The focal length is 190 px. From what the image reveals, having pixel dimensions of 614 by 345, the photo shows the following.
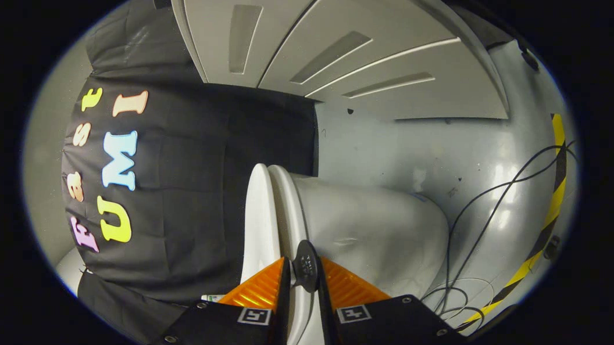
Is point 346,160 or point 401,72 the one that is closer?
point 401,72

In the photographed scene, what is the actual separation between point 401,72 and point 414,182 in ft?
1.437

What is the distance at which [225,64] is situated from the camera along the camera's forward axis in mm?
249

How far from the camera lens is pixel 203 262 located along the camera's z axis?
2.852 feet

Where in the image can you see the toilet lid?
[259,218]

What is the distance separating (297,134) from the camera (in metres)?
1.184

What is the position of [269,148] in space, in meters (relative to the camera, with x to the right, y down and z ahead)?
(-0.219, -0.160, 1.095)

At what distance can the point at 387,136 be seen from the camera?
0.658m

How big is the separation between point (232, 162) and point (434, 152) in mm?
947

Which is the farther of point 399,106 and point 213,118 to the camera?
point 213,118

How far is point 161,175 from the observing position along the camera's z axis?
818mm

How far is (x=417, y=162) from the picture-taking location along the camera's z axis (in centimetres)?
53.4

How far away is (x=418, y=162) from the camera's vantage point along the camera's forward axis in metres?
0.530

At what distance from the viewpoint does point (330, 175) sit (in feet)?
3.342

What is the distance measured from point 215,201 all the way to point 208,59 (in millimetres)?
889

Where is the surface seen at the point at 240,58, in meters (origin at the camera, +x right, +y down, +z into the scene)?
(-0.101, -0.205, 0.235)

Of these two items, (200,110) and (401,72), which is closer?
(401,72)

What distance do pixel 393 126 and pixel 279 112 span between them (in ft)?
2.437
